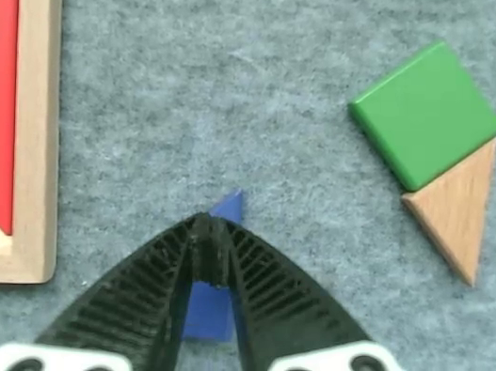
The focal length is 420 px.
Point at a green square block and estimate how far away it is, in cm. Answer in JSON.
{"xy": [424, 116], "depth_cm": 13.2}
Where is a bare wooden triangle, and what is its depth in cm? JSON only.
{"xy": [448, 207], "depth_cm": 13.2}
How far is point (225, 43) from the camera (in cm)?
14.1
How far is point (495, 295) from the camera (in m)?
0.140
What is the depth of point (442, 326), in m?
0.140
